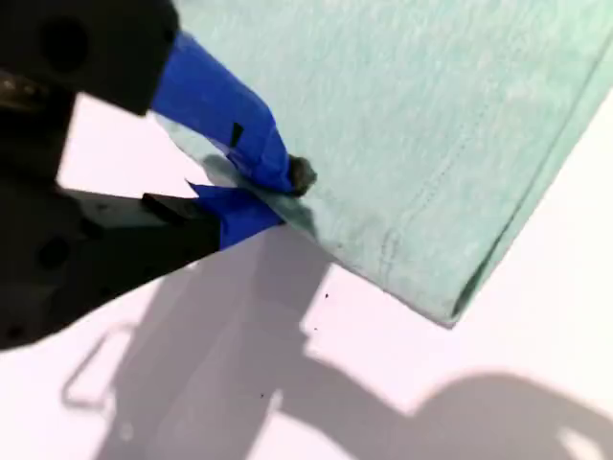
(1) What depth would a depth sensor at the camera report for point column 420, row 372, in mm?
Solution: 84 mm
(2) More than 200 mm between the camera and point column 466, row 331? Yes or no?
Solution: No
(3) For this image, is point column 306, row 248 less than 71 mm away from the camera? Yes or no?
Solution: No
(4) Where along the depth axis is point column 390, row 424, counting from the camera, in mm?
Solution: 85 mm
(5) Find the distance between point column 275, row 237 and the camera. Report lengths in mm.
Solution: 105 mm
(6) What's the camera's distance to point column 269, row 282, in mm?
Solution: 104 mm
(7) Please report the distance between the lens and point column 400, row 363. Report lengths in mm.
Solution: 86 mm
